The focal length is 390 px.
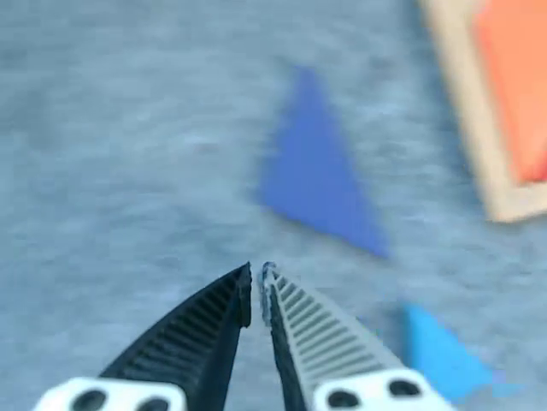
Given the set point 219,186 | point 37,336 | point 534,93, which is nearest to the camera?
point 534,93

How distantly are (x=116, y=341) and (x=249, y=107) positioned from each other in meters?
0.114

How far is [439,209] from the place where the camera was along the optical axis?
0.131m

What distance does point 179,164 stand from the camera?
140 mm

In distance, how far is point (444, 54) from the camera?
0.116 meters

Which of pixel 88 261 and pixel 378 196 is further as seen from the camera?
pixel 88 261

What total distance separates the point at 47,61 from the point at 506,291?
0.589ft

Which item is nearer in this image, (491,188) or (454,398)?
(491,188)

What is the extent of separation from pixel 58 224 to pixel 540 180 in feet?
0.563

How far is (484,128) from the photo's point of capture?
0.384 ft

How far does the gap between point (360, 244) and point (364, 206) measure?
14mm

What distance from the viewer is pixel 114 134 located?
0.140 m

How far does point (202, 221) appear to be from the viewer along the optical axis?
144 millimetres

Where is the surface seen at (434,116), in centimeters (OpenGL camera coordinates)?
(5.1, 2.9, -12.3)

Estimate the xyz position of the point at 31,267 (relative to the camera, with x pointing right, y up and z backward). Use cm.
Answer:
(-10.1, -2.5, -16.1)

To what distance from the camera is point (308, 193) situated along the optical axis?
0.136 metres

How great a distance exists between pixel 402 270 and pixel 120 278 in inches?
4.34

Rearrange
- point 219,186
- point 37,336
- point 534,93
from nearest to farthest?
point 534,93
point 219,186
point 37,336

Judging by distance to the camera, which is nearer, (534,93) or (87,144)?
(534,93)

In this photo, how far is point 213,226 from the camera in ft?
0.472

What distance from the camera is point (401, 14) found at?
117mm

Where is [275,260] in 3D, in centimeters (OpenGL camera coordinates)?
(0.1, -2.0, -14.4)

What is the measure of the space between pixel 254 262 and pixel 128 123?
68mm
